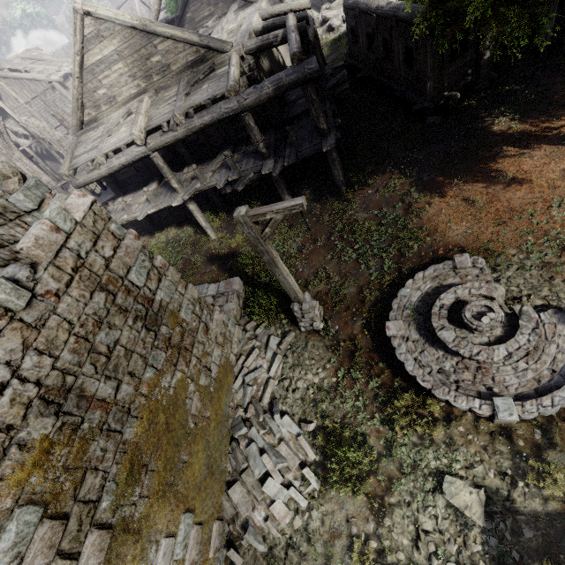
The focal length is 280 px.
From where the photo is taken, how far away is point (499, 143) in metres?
9.94

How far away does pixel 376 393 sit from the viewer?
7.38 m

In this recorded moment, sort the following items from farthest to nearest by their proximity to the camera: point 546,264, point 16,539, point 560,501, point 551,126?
point 551,126 → point 546,264 → point 560,501 → point 16,539

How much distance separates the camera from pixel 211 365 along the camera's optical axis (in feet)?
26.0

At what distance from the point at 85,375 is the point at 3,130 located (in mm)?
28055

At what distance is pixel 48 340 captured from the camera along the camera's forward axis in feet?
14.3

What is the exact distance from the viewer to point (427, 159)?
435 inches

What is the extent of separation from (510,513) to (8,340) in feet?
29.3

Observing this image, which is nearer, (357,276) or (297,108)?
(357,276)

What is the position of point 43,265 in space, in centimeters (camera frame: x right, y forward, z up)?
(-384, 455, 28)

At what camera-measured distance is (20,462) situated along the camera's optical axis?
3.78 metres

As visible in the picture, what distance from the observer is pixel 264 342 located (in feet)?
31.0

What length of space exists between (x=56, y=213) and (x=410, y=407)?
27.6ft

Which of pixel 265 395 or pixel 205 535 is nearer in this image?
pixel 205 535

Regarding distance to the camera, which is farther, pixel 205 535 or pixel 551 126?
pixel 551 126

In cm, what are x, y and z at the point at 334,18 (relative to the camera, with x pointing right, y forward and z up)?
(393, 2152, 2014)

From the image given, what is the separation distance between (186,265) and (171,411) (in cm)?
923

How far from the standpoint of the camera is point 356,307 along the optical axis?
8.95 metres

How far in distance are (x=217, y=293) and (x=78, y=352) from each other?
21.4 ft

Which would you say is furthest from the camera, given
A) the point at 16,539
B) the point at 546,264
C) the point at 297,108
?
the point at 297,108

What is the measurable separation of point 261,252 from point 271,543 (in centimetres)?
686

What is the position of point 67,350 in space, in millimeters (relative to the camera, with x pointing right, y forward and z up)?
(-3487, 4582, -1110)

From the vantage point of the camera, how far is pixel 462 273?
7801 millimetres
